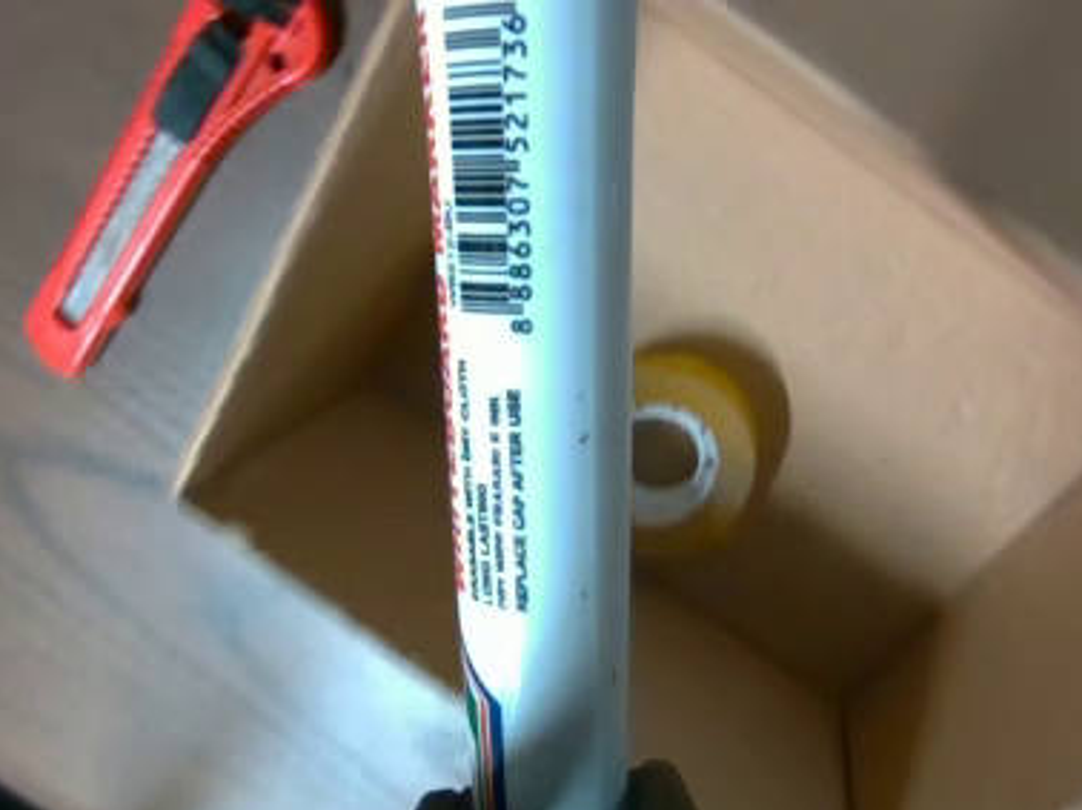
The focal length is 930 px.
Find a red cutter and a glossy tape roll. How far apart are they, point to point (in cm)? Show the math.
Red cutter: pixel (247, 44), depth ≈ 24.9 cm
Glossy tape roll: pixel (694, 416), depth ≈ 25.5 cm
Offset in the image plane ≈ 15.7 cm
Depth offset = 25.5 - 24.9 = 0.6 cm
Straight-line distance = sqrt(offset in the image plane^2 + depth offset^2) = sqrt(15.7^2 + 0.6^2) = 15.7 cm
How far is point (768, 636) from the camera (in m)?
0.29
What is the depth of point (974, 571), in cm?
26.8
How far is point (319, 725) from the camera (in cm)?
35.1
